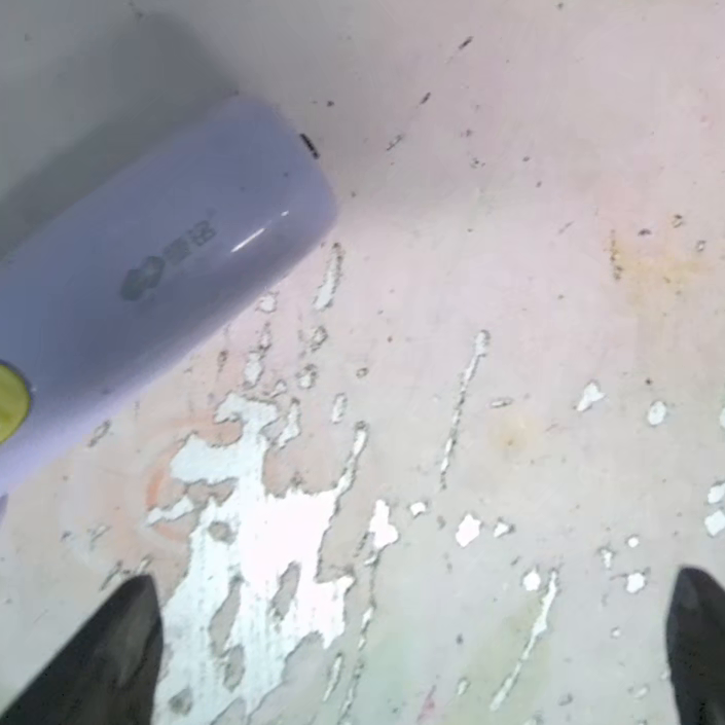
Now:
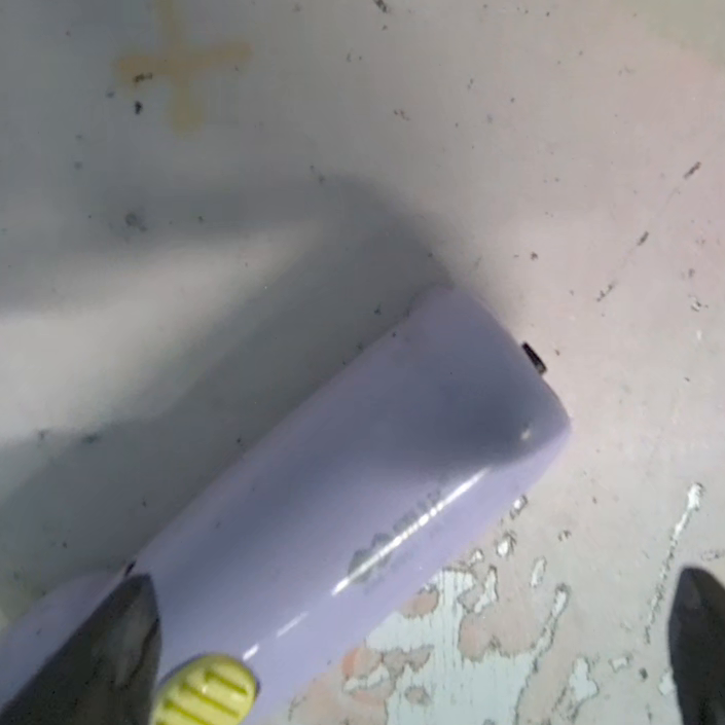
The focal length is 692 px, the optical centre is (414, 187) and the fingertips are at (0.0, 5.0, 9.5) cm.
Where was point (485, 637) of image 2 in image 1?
[288, 472]
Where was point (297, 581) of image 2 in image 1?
[72, 297]
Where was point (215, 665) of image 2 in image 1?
out of view
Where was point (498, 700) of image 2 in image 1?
[301, 542]
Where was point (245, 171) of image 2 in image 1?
out of view
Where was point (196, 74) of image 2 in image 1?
out of view
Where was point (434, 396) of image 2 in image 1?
[217, 162]
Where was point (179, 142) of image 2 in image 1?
out of view
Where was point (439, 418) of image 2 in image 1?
[219, 178]
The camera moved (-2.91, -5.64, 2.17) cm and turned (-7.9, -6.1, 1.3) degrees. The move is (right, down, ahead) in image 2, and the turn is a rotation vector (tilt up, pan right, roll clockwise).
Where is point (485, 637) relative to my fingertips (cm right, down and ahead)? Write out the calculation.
In image 1: (288, 472)
Lens distortion: small
Corrected for the turn = (288, 472) rotated by (7.9, 6.1, -1.3) degrees = (372, 365)
Shift in y = 365 - 637 = -272 px
Pixels from centre = 365 - 187 = 178 px
Depth = (focal length * move down - pixels from centre * move ahead) / shift = (692 * (-5.64) - 178 * 2.17) / (-272) = (-3902.88 - 386.26) / (-272) = -4289.14 / (-272) = 15.8 cm
Right of the camera ~ 1.6 cm
Down from the camera ~ 9.6 cm
From the fingertips = (right, down, depth) - fingertips = (1.6, 9.6, 15.8) - (0.0, 5.0, 9.5) = (1.6, 4.6, 6.3) cm
Between the fingers? no
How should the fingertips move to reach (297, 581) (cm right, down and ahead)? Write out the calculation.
In image 1: (72, 297)
Lens distortion: small
Corrected for the turn = (72, 297) rotated by (7.9, 6.1, -1.3) degrees = (164, 204)
Shift in y = 204 - 581 = -377 px
Pixels from centre = 204 - 187 = 17 px
Depth = (focal length * move down - pixels from centre * move ahead) / shift = (692 * (-5.64) - 17 * 2.17) / (-377) = (-3902.88 - 36.89) / (-377) = -3939.77 / (-377) = 10.5 cm
Right of the camera ~ -1.8 cm
Down from the camera ~ 5.6 cm
From the fingertips = (right, down, depth) - fingertips = (-1.8, 5.6, 10.5) - (0.0, 5.0, 9.5) = (-1.8, 0.6, 1.0) cm
Between the fingers? maybe
